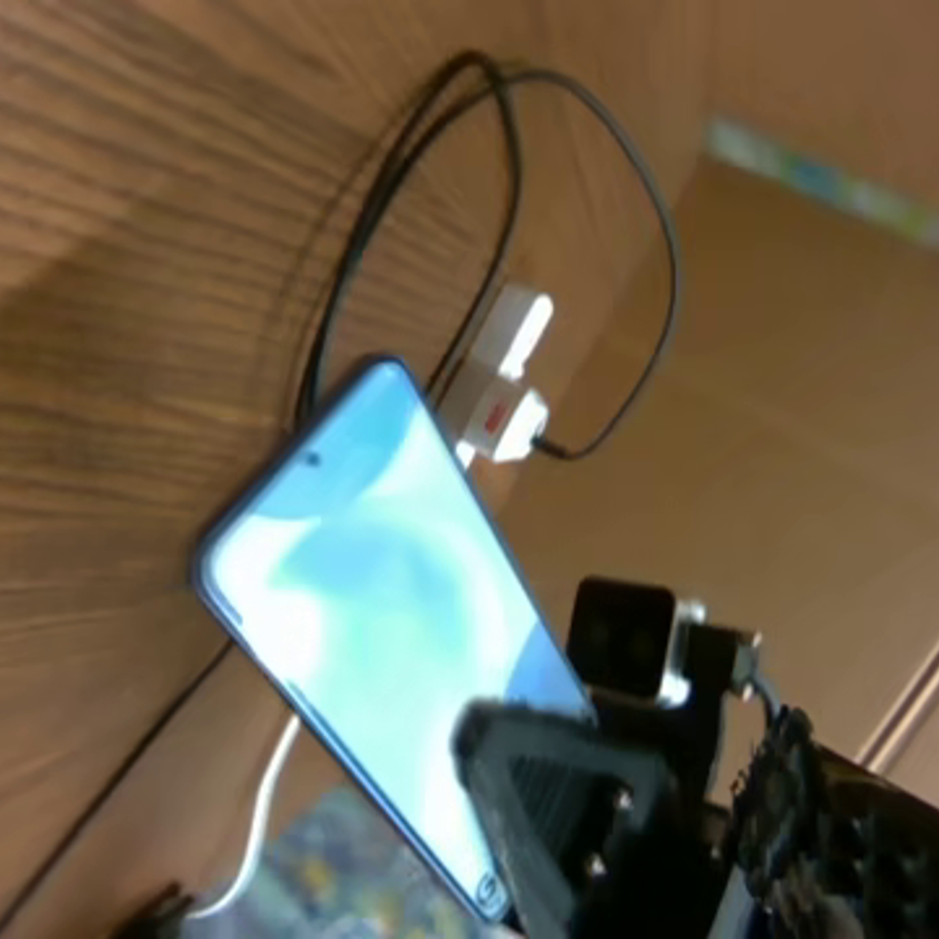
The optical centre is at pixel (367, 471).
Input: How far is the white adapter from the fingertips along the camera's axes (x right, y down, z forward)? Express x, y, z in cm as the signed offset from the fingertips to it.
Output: (8.0, -6.9, 42.4)
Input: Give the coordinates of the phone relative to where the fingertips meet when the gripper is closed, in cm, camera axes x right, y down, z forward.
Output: (-0.1, -0.7, 10.1)
